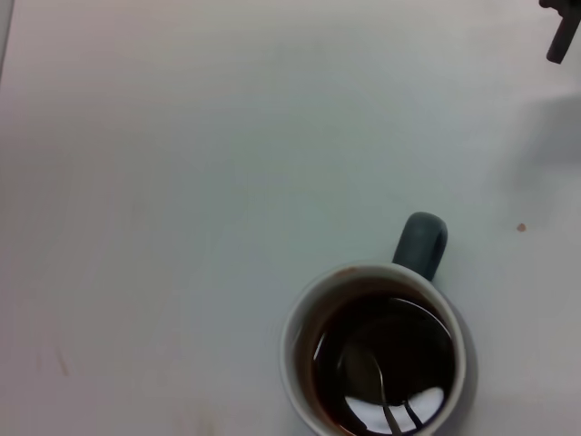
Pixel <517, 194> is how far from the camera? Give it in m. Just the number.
0.322
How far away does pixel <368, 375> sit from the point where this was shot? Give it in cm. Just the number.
30.3
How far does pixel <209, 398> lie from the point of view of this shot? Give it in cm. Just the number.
33.6
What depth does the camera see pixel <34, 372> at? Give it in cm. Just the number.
37.3
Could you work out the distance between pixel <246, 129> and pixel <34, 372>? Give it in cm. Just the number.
21.7
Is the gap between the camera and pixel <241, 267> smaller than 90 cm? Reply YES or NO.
YES
